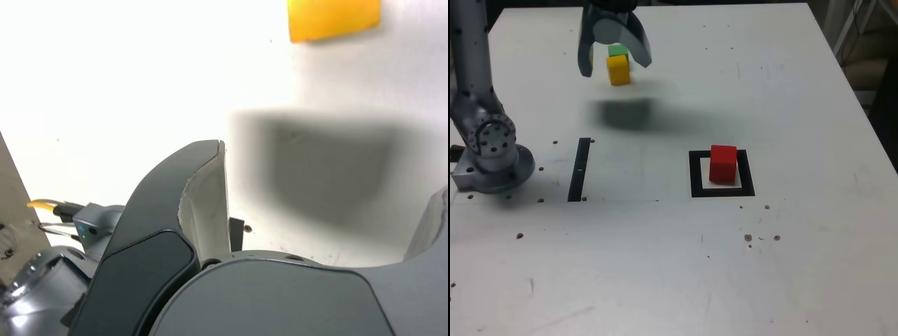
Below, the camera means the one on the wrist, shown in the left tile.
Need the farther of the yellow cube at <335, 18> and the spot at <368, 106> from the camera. The spot at <368, 106>.
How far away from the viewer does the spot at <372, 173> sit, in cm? 20.1cm.
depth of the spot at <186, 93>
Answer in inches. 8.5in.
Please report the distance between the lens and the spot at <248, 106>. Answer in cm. 20.5cm.
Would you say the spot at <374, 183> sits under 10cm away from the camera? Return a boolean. False
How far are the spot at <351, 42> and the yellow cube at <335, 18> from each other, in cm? 4.5cm.
